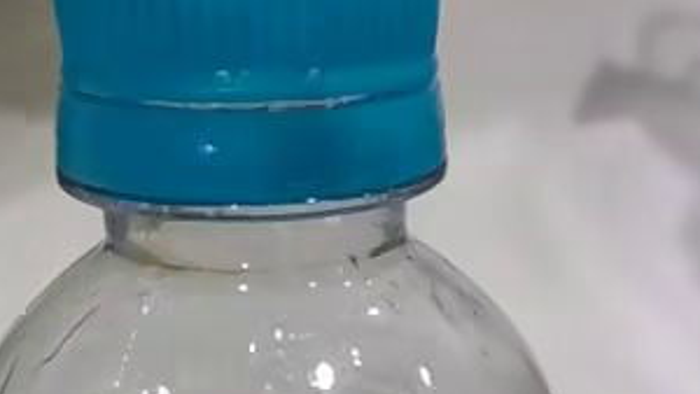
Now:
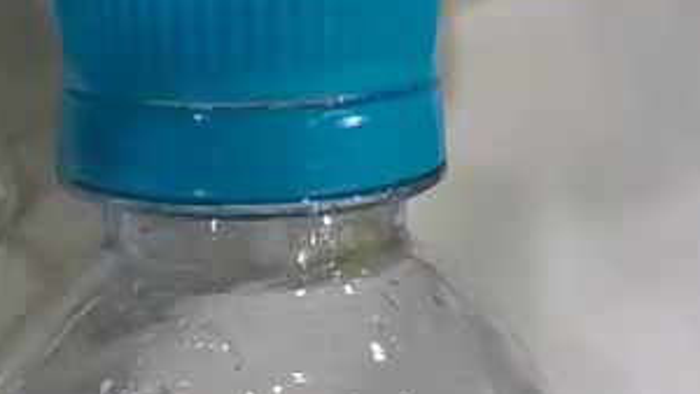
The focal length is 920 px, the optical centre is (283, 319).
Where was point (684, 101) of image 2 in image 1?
[480, 49]
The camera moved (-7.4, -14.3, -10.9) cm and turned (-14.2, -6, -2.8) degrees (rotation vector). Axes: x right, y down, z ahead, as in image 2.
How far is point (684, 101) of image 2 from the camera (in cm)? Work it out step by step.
In image 1: (480, 49)
Lens distortion: small
With the camera's turn undone = (480, 49) rotated by (14.2, 6, 2.8) degrees = (634, -223)
Parallax in y = -223 - 101 = -324 px
Pixels from centre = -223 - 319 = -542 px
Depth = (focal length * move down - pixels from centre * move ahead) / parallax = (920 * (-14.3) - (-542) * (-10.9)) / (-324) = (-13156 - 5907.8) / (-324) = -19063.8 / (-324) = 58.8 cm
